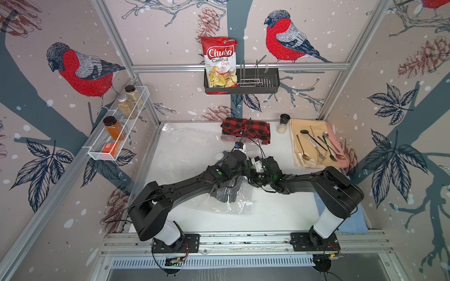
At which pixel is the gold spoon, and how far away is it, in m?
(305, 157), 1.018 m
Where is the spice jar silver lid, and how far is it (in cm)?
(127, 108), 76.9 cm
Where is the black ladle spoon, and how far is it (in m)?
(304, 131), 1.156 m
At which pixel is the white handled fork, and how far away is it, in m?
(312, 142), 1.092 m
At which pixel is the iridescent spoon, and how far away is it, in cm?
(339, 156), 101.9 cm
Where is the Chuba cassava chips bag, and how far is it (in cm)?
(221, 61), 82.6 cm
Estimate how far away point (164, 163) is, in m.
1.024
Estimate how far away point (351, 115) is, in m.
0.971
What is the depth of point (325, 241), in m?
0.625
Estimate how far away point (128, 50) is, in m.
0.899
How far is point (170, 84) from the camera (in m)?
1.078
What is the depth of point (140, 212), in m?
0.451
